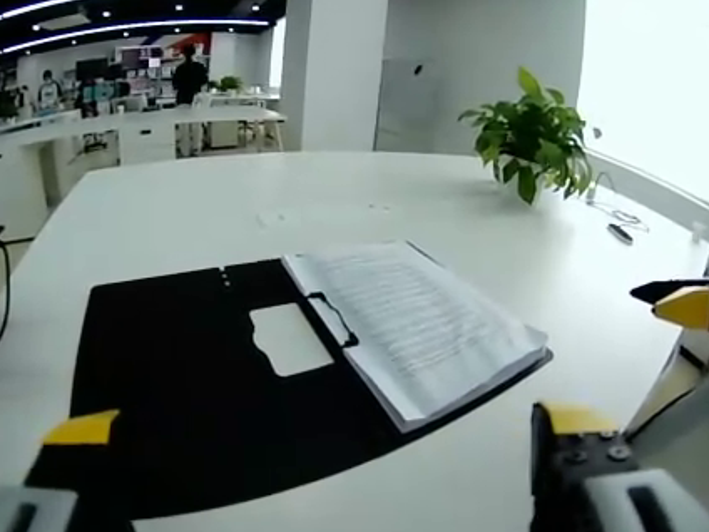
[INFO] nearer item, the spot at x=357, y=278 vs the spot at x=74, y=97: spot at x=357, y=278
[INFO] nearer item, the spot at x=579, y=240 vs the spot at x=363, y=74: spot at x=579, y=240
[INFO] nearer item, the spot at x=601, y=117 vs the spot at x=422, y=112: spot at x=601, y=117
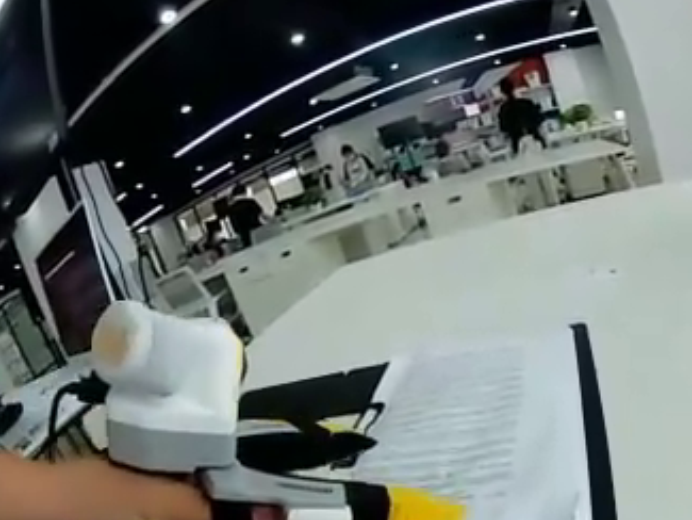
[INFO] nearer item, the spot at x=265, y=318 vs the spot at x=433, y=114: spot at x=265, y=318
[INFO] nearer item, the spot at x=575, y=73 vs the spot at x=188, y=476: spot at x=188, y=476
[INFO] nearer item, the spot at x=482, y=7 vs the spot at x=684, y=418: spot at x=684, y=418
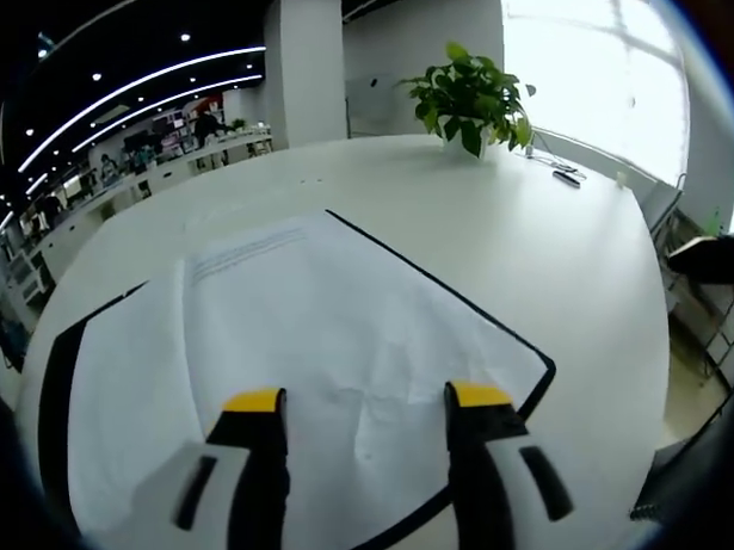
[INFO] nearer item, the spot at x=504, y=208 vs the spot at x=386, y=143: spot at x=504, y=208
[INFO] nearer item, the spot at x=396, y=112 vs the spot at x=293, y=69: spot at x=293, y=69
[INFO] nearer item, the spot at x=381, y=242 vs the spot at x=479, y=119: spot at x=381, y=242
